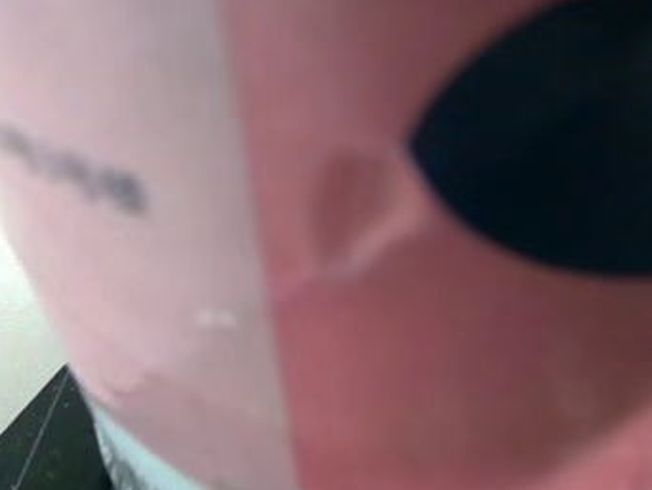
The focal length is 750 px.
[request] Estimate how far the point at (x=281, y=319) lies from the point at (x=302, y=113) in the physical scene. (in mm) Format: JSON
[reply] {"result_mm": 15}
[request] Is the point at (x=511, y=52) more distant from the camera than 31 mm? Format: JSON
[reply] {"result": true}
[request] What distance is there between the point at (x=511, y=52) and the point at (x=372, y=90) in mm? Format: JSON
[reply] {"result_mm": 8}
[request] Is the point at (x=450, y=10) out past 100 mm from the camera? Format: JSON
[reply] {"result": false}
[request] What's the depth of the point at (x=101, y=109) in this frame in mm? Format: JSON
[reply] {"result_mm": 47}
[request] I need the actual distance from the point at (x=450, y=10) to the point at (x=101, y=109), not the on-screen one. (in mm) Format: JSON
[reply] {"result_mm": 22}
